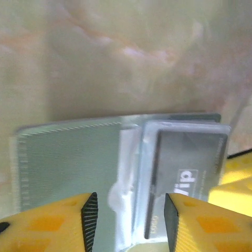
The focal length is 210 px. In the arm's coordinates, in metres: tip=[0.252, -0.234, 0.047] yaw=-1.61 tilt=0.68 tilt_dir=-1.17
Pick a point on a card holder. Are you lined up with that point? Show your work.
Card holder: pixel (65, 163)
Going straight down, the gripper lands at: (96, 164)
Offset right in the image ≈ -0.018 m
Offset up in the image ≈ 0.004 m
Image right, in the arm's axes = (cos(yaw), sin(yaw)) = (cos(-1.61), sin(-1.61)) = (-0.039, -0.999)
Image up, in the arm's axes = (-sin(yaw), cos(yaw)) = (0.999, -0.039)
Move = offset right × image right + offset up × image up = -0.018 × (-0.039, -0.999) + 0.004 × (0.999, -0.039) = (0.005, 0.018) m
Target = tip + move = (0.252, -0.234) + (0.005, 0.018) = (0.257, -0.216) m
Distance to move = √(0.005² + 0.018²) = 0.019 m
Lined up (within 0.02 m)? 0.019 < 0.02, so yes
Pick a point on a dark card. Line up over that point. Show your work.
Dark card: pixel (191, 163)
Going straight down, the gripper lands at: (96, 164)
Offset right in the image ≈ 0.067 m
Offset up in the image ≈ -0.010 m
Image right, in the arm's axes = (cos(yaw), sin(yaw)) = (cos(-1.61), sin(-1.61)) = (-0.039, -0.999)
Image up, in the arm's axes = (-sin(yaw), cos(yaw)) = (0.999, -0.039)
Move = offset right × image right + offset up × image up = 0.067 × (-0.039, -0.999) + (-0.010) × (0.999, -0.039) = (-0.013, -0.067) m
Target = tip + move = (0.252, -0.234) + (-0.013, -0.067) = (0.239, -0.301) m
Distance to move = √((-0.013)² + (-0.067)²) = 0.068 m
Lined up to begin with (within 0.02 m)? 0.068 ≥ 0.02, so no
